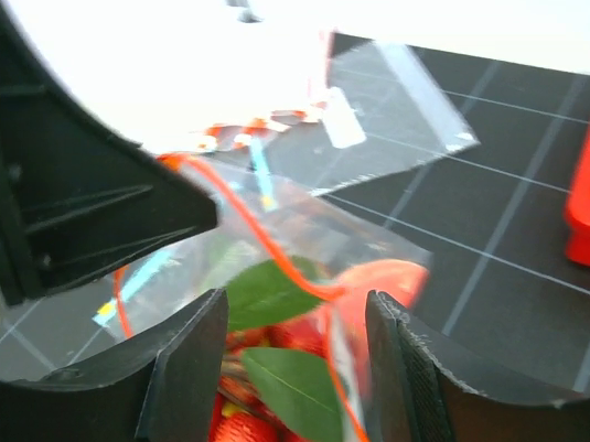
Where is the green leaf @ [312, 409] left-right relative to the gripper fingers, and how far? Approximately 0.8cm to the right.
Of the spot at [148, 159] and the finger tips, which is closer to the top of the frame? The spot at [148, 159] is nearer the top of the frame than the finger tips.
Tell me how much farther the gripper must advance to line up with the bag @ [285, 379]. I'd say 0.8cm.
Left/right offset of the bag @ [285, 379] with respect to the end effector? 0.6cm to the left to line up with the bag @ [285, 379].
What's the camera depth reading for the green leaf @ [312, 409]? Estimated at 21.8cm.
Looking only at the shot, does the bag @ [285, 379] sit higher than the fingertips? No.
